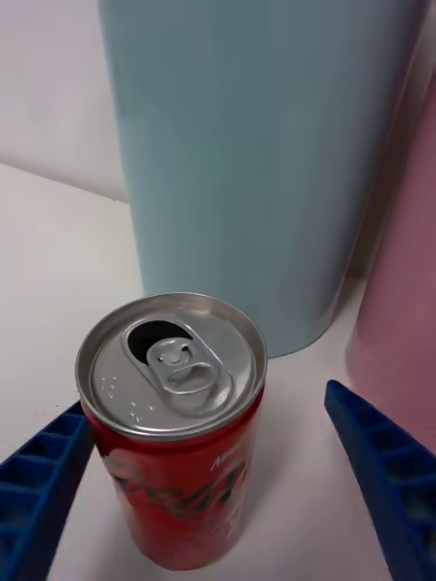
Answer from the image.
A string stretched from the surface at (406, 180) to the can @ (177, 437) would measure 14 centimetres.
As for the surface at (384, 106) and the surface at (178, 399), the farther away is the surface at (384, 106).
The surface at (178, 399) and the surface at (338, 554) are 12 centimetres apart.
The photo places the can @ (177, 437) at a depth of 8 centimetres.
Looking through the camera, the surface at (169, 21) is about 13 centimetres away.
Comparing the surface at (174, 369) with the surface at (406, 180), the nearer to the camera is the surface at (174, 369).
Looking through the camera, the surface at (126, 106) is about 17 centimetres away.
